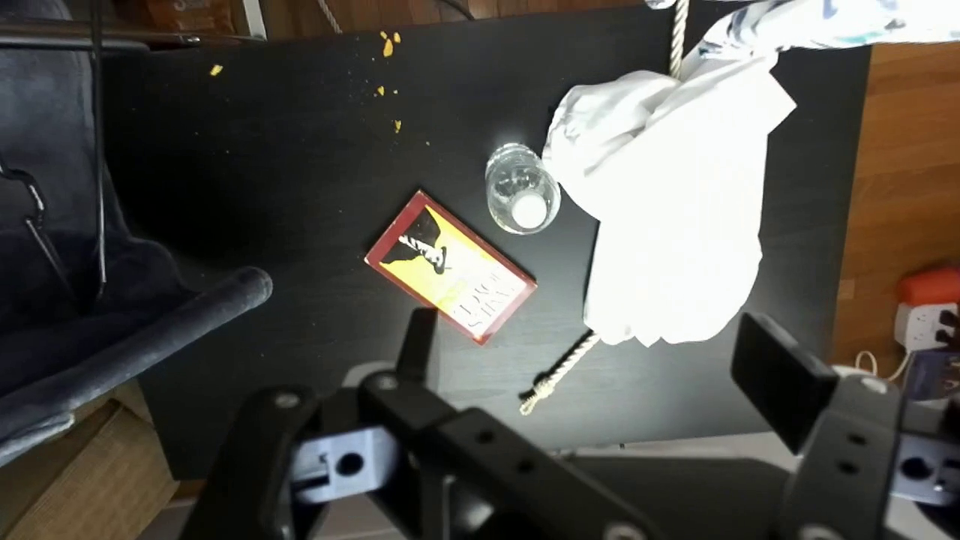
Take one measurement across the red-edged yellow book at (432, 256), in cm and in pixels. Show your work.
Actual size ~ 18.4 cm
Edges: (390, 223), (509, 317)
Apparent size = sqrt((509 - 390)**2 + (317 - 223)**2) = 152 px
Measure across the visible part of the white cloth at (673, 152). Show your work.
Actual size ~ 22.8 cm
Edges: (591, 85), (760, 222)
Apparent size = sqrt((760 - 591)**2 + (222 - 85)**2) = 218 px
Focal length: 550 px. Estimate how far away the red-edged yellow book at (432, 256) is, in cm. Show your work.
Distance = focal length * actual size / apparent size = 550 * 18.4 / 152 = 66.6 cm
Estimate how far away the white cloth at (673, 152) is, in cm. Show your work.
Distance = focal length * actual size / apparent size = 550 * 22.8 / 218 = 57.5 cm
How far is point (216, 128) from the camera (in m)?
0.608
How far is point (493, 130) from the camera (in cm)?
61.2
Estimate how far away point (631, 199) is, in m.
0.591
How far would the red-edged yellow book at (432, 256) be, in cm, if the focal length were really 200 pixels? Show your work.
Distance = focal length * actual size / apparent size = 200 * 18.4 / 152 = 24.2 cm
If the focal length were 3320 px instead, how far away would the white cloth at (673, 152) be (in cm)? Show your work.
Distance = focal length * actual size / apparent size = 3320 * 22.8 / 218 = 347.2 cm
